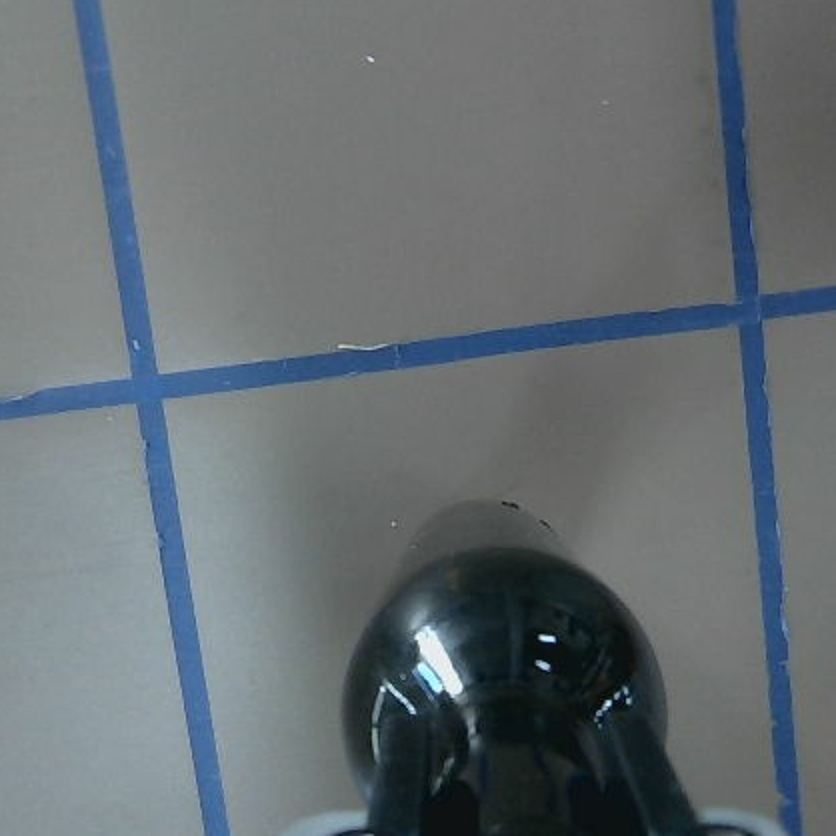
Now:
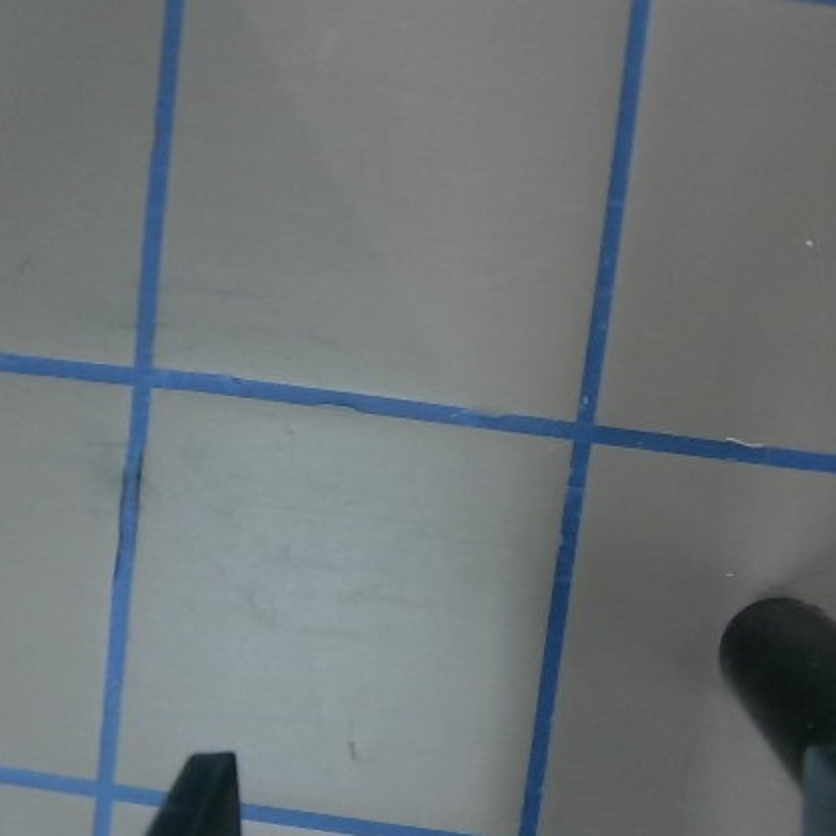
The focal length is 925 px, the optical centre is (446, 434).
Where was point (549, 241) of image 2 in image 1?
[19, 142]
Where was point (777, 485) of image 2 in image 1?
[420, 391]
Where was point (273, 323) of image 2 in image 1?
out of view
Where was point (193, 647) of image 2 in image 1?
out of view
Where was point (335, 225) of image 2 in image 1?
out of view
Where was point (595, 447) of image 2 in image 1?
[167, 403]
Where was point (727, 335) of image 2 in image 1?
[296, 210]
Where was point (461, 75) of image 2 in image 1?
out of view
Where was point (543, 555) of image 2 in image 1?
[142, 565]
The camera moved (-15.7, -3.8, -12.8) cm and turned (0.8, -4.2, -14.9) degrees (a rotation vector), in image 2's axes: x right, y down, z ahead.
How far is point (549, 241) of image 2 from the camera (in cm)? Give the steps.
Match in image 1: (19, 142)
Lens distortion: small
Corrected for the turn = (19, 142) rotated by (-0.8, 4.2, 14.9) degrees = (184, 76)
Disparity in x = 184 − 549 = -365 px
Pixels from centre = 184 − 446 = -262 px
Depth = (focal length × move right − pixels from centre × move ahead) / disparity = (925 × (-15.7) − (-262) × (-12.8)) / (-365) = (-14522.5 − 3353.6) / (-365) = -17876.1 / (-365) = 49.0 cm
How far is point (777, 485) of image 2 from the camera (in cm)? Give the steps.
Match in image 1: (420, 391)
Lens distortion: small
Corrected for the turn = (420, 391) rotated by (-0.8, 4.2, 14.9) degrees = (497, 407)
Disparity in x = 497 − 777 = -280 px
Pixels from centre = 497 − 446 = 51 px
Depth = (focal length × move right − pixels from centre × move ahead) / disparity = (925 × (-15.7) − 51 × (-12.8)) / (-280) = (-14522.5 − (-652.8)) / (-280) = -13869.7 / (-280) = 49.5 cm
